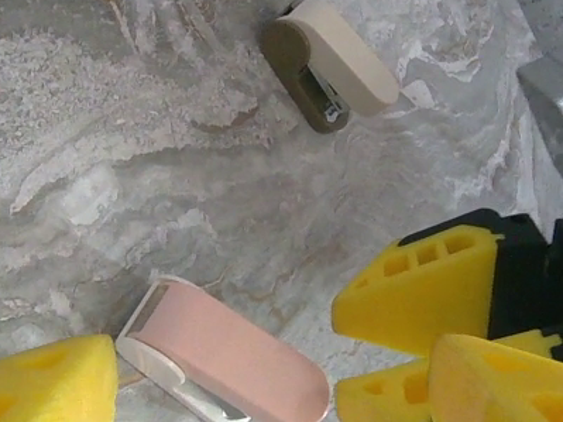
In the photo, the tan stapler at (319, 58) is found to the right of the gripper.
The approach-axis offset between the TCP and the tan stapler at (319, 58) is 17.9 cm.
